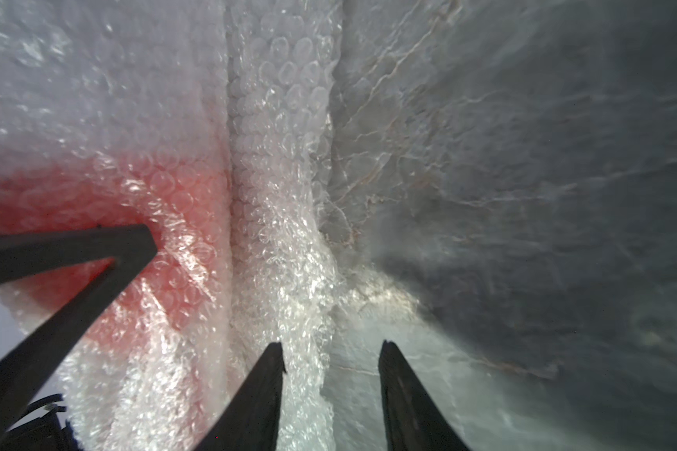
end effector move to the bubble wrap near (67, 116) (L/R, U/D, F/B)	left by 81 millimeters, up by 76 millimeters and forward by 21 millimeters
